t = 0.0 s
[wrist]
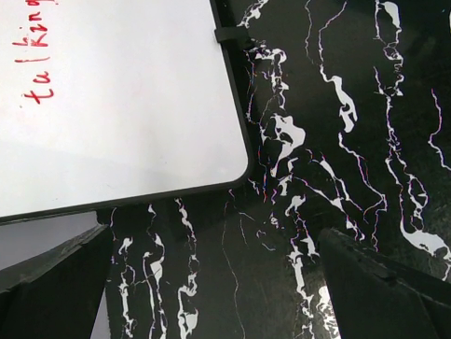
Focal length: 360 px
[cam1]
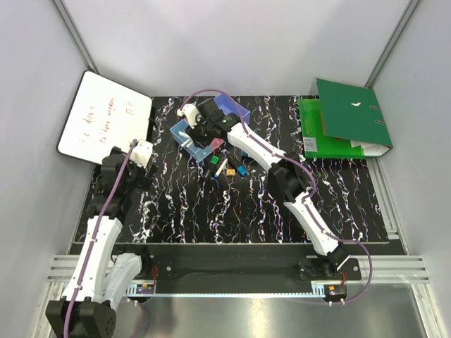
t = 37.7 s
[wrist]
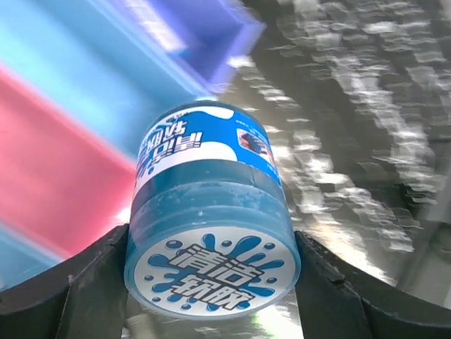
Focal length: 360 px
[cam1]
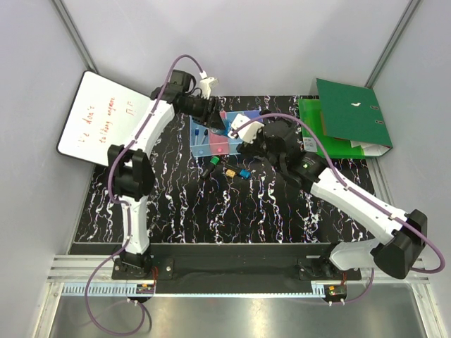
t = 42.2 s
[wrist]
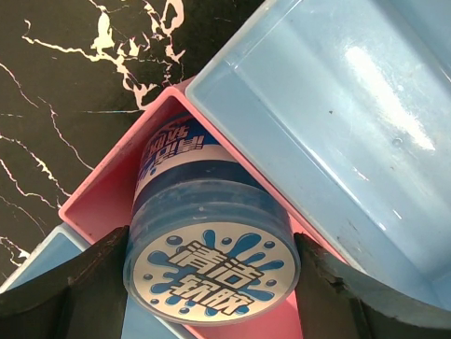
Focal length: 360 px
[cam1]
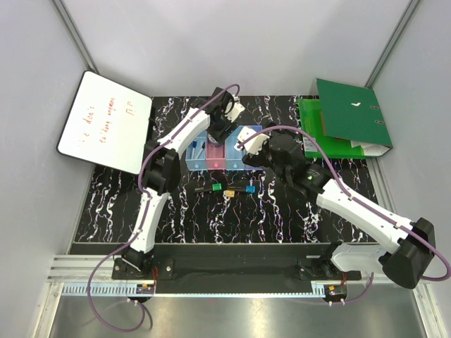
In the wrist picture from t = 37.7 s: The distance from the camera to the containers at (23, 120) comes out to 10.6 inches.
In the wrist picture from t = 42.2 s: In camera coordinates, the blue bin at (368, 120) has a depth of 6.8 inches.
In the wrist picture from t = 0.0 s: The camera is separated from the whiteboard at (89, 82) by 12.1 inches.
